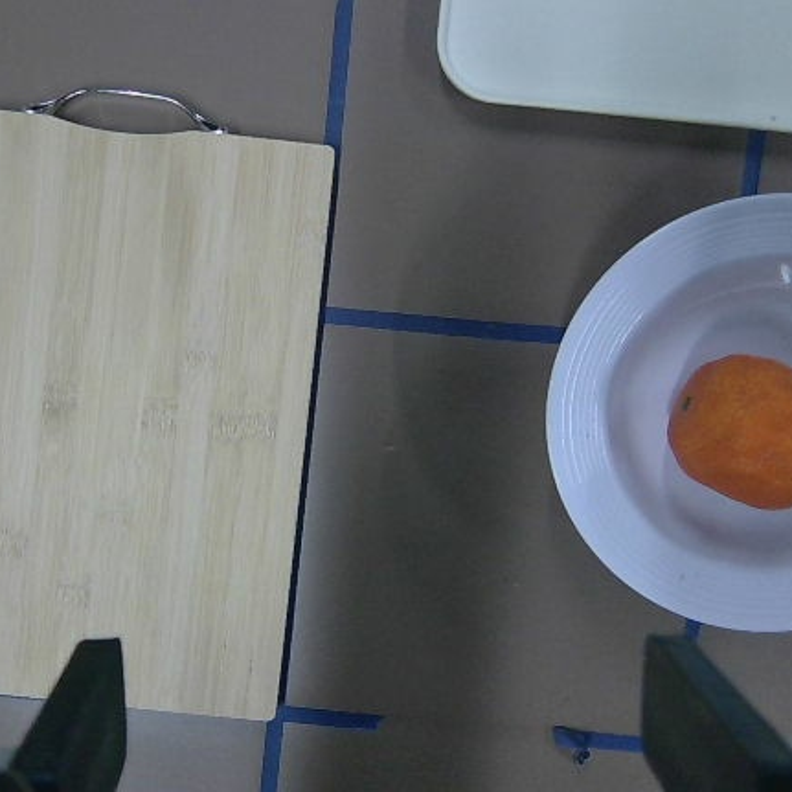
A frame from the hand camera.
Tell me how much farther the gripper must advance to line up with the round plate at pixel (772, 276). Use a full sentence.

Along where the gripper points, the separation between its tips and the round plate at pixel (772, 276) is 31.4 centimeters.

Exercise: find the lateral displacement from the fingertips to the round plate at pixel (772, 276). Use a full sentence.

The off-center distance of the round plate at pixel (772, 276) from the gripper centerline is 24.1 centimeters right.

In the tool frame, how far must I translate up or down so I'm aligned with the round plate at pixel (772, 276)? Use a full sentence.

The up/down offset of the round plate at pixel (772, 276) from the tool axis, in the end effector's frame, is 6.7 centimeters up.

